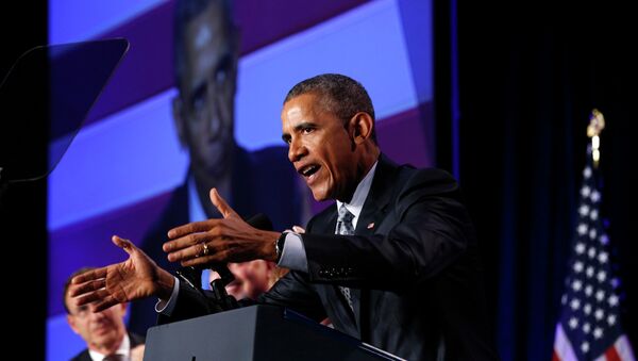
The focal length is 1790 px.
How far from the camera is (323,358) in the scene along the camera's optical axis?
10.2 ft

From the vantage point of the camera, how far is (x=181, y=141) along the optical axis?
9.10 metres

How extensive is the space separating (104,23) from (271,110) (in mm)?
2044

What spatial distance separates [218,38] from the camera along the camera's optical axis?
9.15 meters

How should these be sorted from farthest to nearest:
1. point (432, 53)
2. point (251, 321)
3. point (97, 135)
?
point (97, 135) > point (432, 53) > point (251, 321)

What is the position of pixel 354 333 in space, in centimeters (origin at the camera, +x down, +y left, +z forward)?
(37, -9, 434)

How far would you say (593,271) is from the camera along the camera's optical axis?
31.2 feet

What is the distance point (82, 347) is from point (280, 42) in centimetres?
186

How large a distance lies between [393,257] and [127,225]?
5.79m

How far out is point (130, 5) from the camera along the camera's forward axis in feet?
32.7

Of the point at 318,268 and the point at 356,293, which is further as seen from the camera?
the point at 356,293

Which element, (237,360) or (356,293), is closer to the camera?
(237,360)

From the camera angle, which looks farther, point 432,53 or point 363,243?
point 432,53

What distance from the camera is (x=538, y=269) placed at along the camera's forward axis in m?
9.81

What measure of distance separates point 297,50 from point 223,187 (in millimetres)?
805

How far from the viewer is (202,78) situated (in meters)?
9.18

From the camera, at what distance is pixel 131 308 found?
29.3 feet

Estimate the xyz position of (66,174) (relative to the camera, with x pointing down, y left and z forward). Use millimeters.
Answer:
(-36, 1407, 9969)

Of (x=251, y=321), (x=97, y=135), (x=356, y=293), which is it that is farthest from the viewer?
(x=97, y=135)

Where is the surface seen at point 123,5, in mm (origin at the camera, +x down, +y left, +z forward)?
(-977, 1093, 10023)

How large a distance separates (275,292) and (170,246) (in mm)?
1773

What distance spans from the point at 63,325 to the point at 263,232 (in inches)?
241

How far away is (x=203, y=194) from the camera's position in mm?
8828
